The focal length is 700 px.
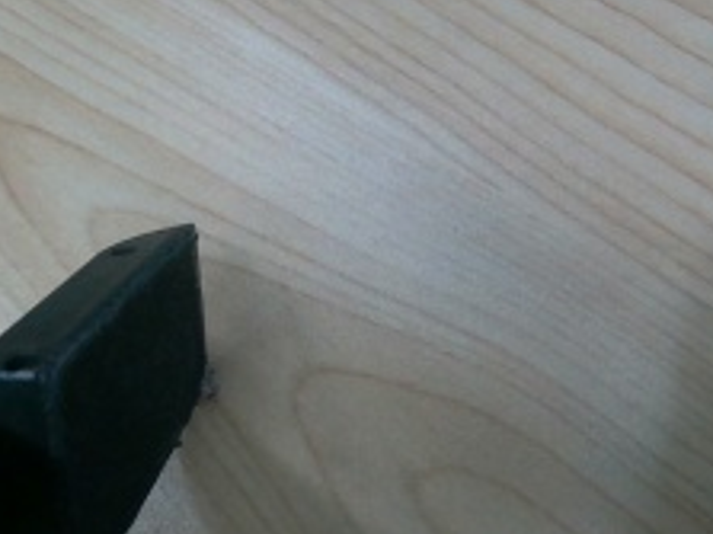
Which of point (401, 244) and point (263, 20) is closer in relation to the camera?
point (401, 244)

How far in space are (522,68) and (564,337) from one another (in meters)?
0.052

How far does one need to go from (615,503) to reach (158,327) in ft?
0.208

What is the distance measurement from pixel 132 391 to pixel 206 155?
5.7 cm

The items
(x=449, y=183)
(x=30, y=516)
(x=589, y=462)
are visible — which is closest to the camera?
(x=30, y=516)

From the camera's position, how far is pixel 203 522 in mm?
96

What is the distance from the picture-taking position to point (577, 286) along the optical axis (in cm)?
10.6

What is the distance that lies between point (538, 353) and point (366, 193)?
38mm

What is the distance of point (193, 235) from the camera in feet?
0.296

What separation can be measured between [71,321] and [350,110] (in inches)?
2.72

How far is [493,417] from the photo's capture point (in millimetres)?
98

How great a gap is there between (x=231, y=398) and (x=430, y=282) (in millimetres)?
34

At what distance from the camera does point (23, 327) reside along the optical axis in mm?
68

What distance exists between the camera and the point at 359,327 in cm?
10.6

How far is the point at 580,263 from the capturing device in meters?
0.107

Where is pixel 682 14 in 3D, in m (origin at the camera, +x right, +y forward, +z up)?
(0.063, 0.127, 0.049)

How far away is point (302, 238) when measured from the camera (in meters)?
0.113

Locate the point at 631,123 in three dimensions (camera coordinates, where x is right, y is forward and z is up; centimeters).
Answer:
(4.8, 11.8, 2.5)

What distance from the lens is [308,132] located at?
4.79 inches

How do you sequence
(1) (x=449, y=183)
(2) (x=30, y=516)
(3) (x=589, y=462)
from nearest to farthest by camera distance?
(2) (x=30, y=516) < (3) (x=589, y=462) < (1) (x=449, y=183)

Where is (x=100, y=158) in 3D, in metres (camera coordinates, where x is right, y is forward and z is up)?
(-0.044, 0.122, 0.019)
